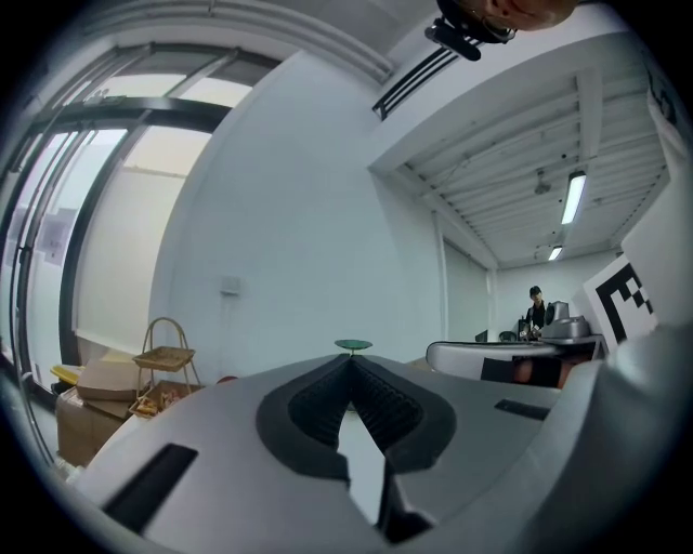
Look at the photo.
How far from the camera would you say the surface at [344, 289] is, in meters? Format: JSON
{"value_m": 1.010}
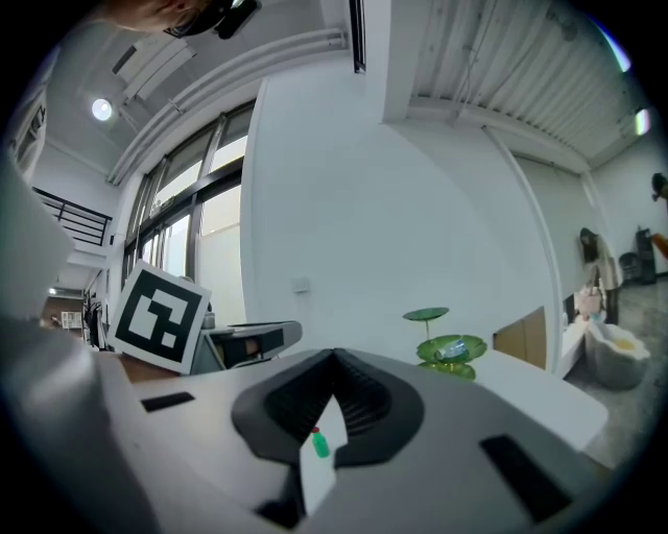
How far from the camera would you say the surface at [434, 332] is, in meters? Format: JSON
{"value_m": 0.741}
